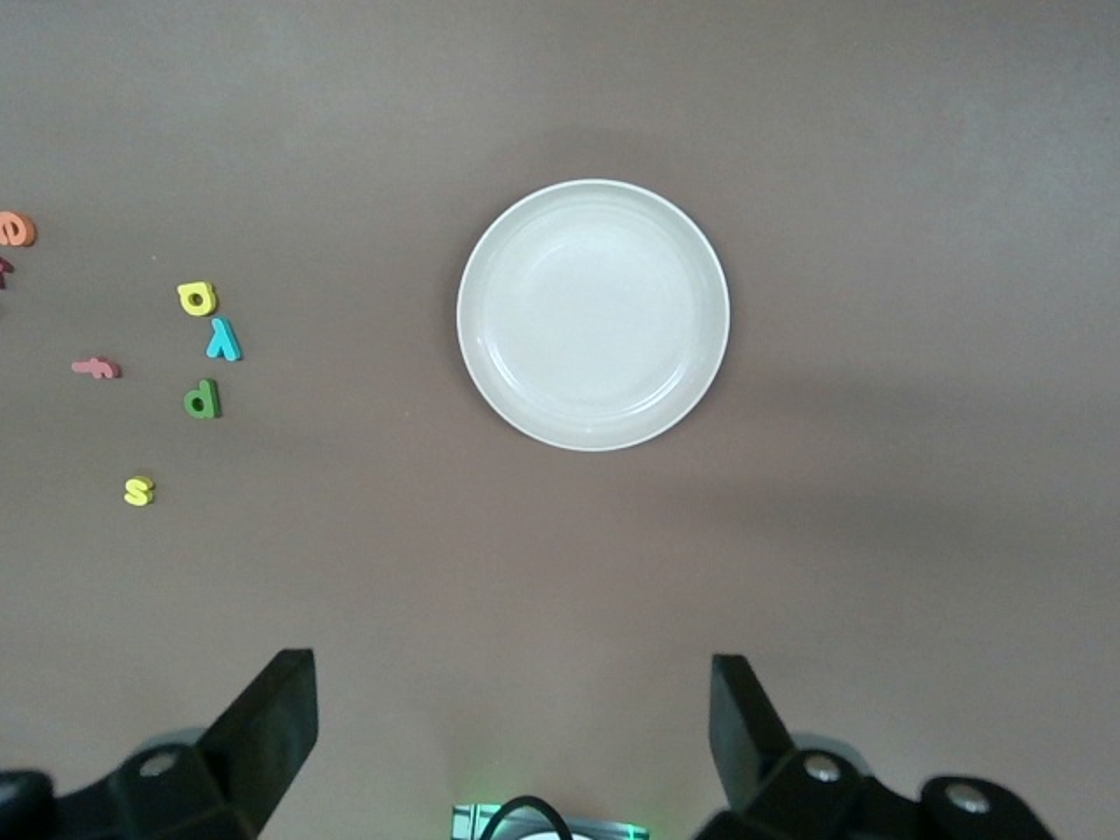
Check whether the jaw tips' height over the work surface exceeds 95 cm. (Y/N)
N.
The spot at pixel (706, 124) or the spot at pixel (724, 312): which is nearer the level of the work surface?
It's the spot at pixel (706, 124).
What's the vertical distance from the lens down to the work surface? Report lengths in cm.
It's 52.0 cm up.
